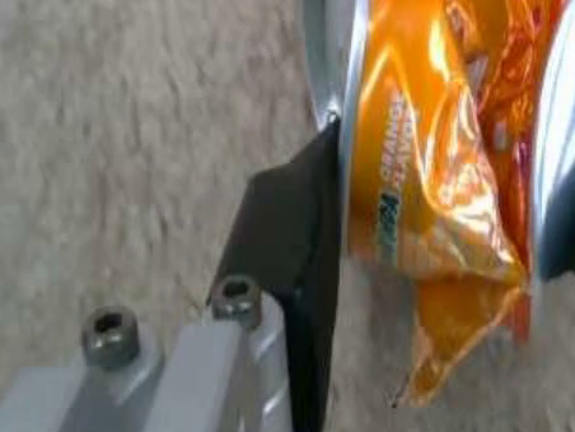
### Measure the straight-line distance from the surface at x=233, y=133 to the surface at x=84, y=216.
4 centimeters.

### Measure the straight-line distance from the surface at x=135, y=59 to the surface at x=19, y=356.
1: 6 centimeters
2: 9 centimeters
1

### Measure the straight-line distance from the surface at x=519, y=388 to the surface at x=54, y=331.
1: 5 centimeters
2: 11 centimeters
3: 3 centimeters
2

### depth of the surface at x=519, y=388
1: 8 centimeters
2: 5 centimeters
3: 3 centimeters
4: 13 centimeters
4

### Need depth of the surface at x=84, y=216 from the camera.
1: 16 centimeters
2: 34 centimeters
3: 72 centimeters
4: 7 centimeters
1

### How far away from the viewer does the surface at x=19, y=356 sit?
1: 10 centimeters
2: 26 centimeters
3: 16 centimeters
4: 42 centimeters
3

